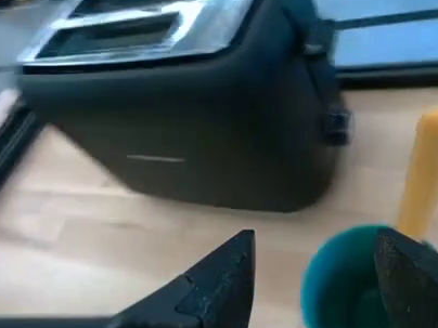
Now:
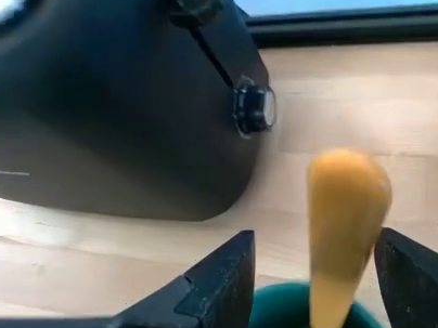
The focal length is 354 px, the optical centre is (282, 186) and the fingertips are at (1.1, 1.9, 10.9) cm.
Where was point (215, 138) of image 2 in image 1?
[311, 145]
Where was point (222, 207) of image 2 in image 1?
[305, 202]
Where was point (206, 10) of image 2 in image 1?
[321, 52]
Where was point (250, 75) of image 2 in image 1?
[337, 104]
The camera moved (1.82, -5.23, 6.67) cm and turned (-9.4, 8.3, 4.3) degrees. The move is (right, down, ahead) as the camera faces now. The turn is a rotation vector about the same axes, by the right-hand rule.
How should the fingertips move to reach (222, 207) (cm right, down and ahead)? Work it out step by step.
Same point in image 1: (305, 202)
Lens distortion: small
With the camera's turn undone = (305, 202) rotated by (9.4, -8.3, -4.3) degrees = (252, 144)
Parallax in y = 144 − 207 = -63 px
Pixels from centre = 144 − 186 = -42 px
Depth = (focal length × move down − pixels from centre × move ahead) ÷ parallax = (354 × (-5.23) − (-42) × 6.67) ÷ (-63) = (-1851.42 − (-280.14)) ÷ (-63) = -1571.28 ÷ (-63) = 24.9 cm
Right of the camera = (x − centre x) × depth ÷ focal length = (222 − 282) × 24.9 ÷ 354 = -4.2 cm
Down from the camera = (y − centre y) × depth ÷ focal length = (207 − 186) × 24.9 ÷ 354 = 1.5 cm
From the fingertips = (right, down, depth) − fingertips = (-4.2, 1.5, 24.9) − (1.1, 1.9, 10.9) = (-5.3, -0.4, 14.0) cm
Would the fingertips close on that exact spot? no
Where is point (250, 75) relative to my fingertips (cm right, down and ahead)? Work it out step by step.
Same point in image 1: (337, 104)
Lens distortion: small
With the camera's turn undone = (337, 104) rotated by (9.4, -8.3, -4.3) degrees = (278, 39)
Parallax in y = 39 − 75 = -36 px
Pixels from centre = 39 − 186 = -147 px
Depth = (focal length × move down − pixels from centre × move ahead) ÷ parallax = (354 × (-5.23) − (-147) × 6.67) ÷ (-36) = (-1851.42 − (-980.49)) ÷ (-36) = -870.93 ÷ (-36) = 24.2 cm
Right of the camera = (x − centre x) × depth ÷ focal length = (250 − 282) × 24.2 ÷ 354 = -2.2 cm
Down from the camera = (y − centre y) × depth ÷ focal length = (75 − 186) × 24.2 ÷ 354 = -7.6 cm
From the fingertips = (right, down, depth) − fingertips = (-2.2, -7.6, 24.2) − (1.1, 1.9, 10.9) = (-3.3, -9.5, 13.3) cm
Would the fingertips close on that exact spot? no
